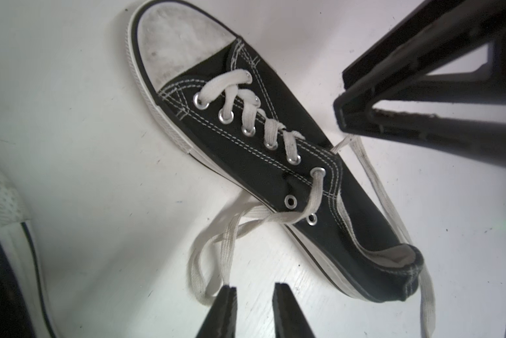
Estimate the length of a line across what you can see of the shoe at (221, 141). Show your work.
True size ~ 22.6 cm
Edges: (128, 25), (340, 290)
Size in the image = sqrt((340 - 128)**2 + (290 - 25)**2) = 339 px
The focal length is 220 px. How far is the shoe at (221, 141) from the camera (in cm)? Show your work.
Distance from the camera = focal length * true size / size in the image = 220 * 22.6 / 339 = 14.7 cm
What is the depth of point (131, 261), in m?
0.140
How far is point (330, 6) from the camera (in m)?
0.227
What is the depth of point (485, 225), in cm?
25.0
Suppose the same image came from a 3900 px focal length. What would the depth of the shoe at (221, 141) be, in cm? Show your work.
Distance from the camera = focal length * true size / size in the image = 3900 * 22.6 / 339 = 260.0 cm
